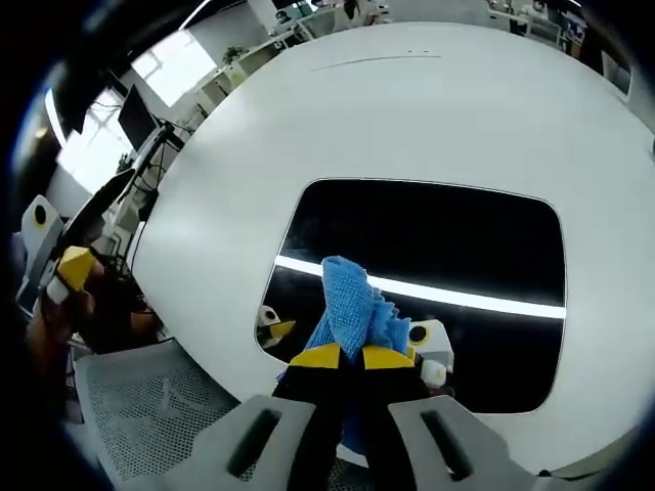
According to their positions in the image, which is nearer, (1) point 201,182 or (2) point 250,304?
(2) point 250,304

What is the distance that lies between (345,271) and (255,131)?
1.081ft

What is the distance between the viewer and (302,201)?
0.636ft

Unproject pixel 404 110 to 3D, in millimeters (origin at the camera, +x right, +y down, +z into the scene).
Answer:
(76, -163, 209)

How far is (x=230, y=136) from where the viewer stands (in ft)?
1.15

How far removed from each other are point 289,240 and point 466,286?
141 mm

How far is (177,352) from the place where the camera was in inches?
7.25

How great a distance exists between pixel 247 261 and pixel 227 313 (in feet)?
0.18

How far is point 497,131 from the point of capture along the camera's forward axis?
6.18 inches

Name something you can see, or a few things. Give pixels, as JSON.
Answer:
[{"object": "mirror", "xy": [450, 246]}]

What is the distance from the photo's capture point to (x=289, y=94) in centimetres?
34.4

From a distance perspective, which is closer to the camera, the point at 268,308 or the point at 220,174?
the point at 268,308

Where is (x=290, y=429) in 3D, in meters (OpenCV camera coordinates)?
(-0.014, 0.051, 0.044)

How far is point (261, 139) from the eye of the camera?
0.29m

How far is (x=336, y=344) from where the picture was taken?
3.94 inches

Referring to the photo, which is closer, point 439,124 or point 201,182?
point 439,124

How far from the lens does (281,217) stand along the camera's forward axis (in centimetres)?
20.0

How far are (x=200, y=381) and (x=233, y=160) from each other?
0.32 meters
